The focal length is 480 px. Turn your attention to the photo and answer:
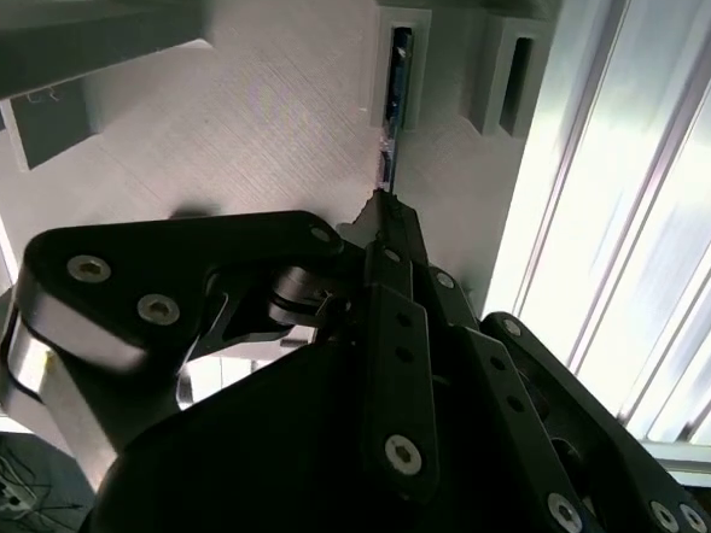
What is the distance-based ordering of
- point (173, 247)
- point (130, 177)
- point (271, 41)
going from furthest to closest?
point (130, 177)
point (271, 41)
point (173, 247)

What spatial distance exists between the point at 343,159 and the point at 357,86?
2.7 centimetres

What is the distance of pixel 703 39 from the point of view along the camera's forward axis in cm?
16.1

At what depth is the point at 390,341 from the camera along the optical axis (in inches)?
3.44

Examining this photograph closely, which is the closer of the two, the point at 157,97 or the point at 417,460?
the point at 417,460

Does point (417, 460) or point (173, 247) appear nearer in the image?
point (417, 460)

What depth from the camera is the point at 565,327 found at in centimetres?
22.8

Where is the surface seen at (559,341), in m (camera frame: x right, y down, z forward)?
(0.099, 0.037, 0.233)

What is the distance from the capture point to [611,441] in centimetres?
9.3

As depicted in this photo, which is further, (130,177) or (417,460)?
(130,177)

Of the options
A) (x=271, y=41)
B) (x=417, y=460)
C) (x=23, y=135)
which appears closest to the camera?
(x=417, y=460)

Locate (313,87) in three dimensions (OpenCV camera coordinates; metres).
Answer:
(-0.015, -0.063, 0.167)

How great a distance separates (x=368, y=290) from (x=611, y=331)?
17.5 cm

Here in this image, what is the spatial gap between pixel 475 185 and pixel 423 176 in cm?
2.1

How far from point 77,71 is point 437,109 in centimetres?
11.7

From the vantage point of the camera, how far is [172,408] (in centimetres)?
7.6

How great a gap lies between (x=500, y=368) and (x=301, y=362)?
0.138 ft

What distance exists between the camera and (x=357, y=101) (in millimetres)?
169

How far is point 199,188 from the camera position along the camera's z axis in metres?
0.19

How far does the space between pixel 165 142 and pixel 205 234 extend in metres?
0.10

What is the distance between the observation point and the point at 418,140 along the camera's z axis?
0.578 feet

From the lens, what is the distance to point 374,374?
78 mm

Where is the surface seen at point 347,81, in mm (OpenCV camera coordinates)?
(-3, -65, 166)
